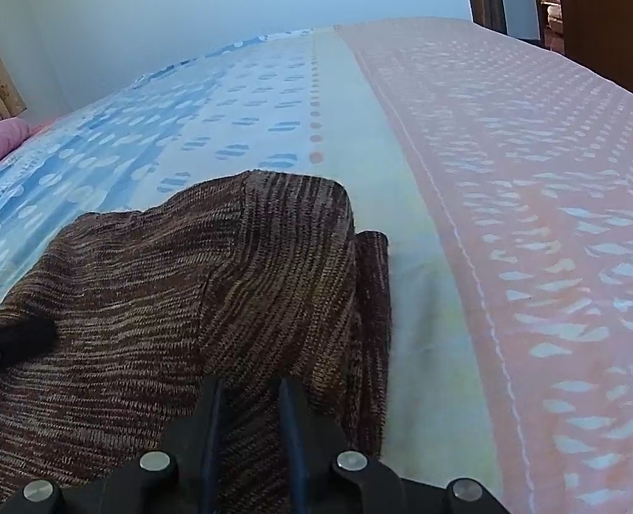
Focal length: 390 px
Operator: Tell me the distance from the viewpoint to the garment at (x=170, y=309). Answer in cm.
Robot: 14.2 cm, roughly.
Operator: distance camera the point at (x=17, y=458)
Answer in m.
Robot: Looks like 0.101 m.
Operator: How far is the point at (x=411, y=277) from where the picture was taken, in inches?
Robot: I'd say 6.7 in.
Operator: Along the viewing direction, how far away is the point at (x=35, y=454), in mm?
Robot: Its depth is about 103 mm.
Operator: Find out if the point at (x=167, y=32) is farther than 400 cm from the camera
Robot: no
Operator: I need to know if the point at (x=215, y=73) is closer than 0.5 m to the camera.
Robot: no
